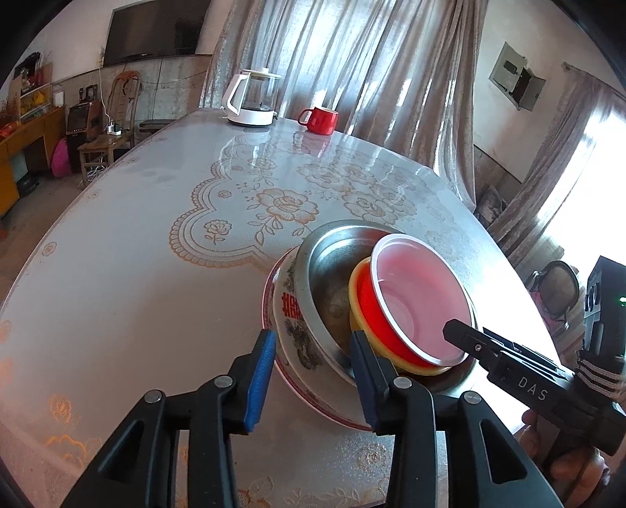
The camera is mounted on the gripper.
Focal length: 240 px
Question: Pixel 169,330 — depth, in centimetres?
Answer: approx. 16.8 centimetres

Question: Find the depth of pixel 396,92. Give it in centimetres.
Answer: approx. 132.9 centimetres

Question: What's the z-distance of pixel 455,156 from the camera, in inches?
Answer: approx. 61.7 inches

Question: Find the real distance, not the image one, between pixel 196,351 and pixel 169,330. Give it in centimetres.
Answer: approx. 2.9 centimetres

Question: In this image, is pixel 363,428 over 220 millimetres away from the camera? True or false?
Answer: false

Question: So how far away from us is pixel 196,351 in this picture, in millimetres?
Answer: approx. 165 millimetres

